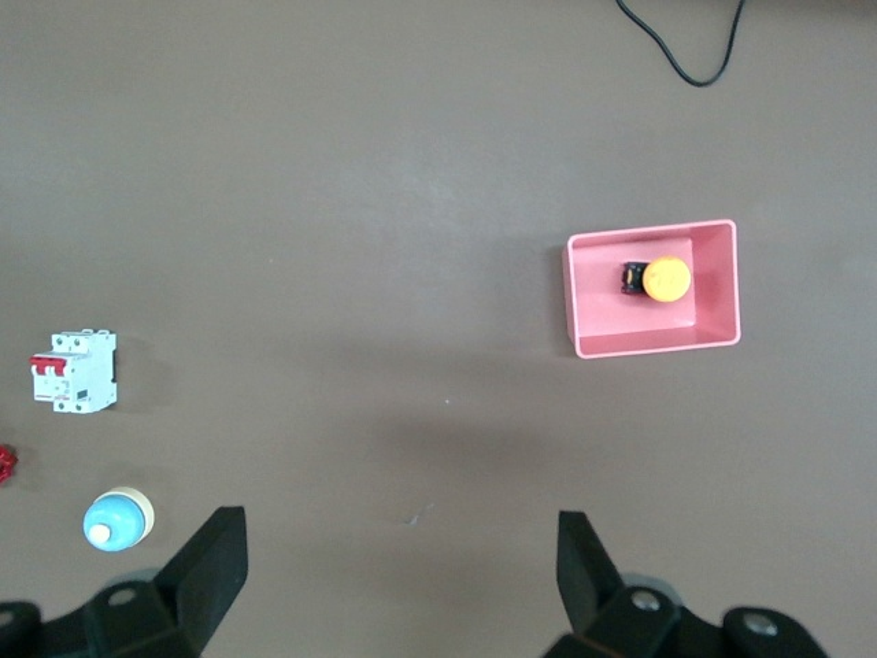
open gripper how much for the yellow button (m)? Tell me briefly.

Looks like 0.039m.

